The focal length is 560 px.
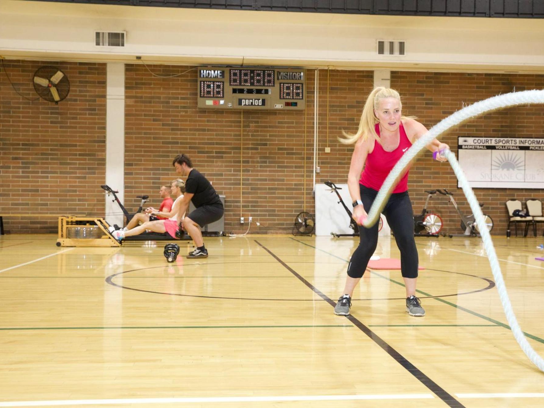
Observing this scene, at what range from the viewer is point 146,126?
1287 centimetres

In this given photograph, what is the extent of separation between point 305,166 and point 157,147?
3465 mm

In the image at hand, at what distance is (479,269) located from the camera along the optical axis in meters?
6.41

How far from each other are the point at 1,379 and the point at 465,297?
338 centimetres

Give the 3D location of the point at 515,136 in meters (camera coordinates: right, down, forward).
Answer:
(5.92, -1.65, 13.53)

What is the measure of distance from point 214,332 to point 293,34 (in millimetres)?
10108

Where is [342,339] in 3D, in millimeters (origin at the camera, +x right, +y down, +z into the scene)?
(376, 728, 3004)

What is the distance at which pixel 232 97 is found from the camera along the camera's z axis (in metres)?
12.6

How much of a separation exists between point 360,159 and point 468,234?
10.3 meters

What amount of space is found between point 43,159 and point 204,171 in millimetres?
3581

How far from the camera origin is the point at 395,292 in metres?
4.67

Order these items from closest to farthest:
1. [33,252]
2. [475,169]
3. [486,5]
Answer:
[33,252] < [486,5] < [475,169]

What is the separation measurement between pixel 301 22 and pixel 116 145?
4.94 m

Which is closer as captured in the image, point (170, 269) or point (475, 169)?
point (170, 269)

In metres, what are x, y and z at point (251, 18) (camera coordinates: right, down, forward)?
(-0.43, -3.90, 11.79)

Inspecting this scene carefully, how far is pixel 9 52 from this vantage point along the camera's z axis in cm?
1199

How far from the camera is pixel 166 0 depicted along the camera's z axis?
11.0 m

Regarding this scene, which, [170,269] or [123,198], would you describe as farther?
[123,198]

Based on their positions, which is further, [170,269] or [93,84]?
[93,84]

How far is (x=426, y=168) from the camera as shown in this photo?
44.1 feet

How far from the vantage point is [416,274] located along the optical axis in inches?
149

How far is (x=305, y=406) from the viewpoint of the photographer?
1998 mm

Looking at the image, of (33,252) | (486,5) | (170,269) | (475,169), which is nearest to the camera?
(170,269)
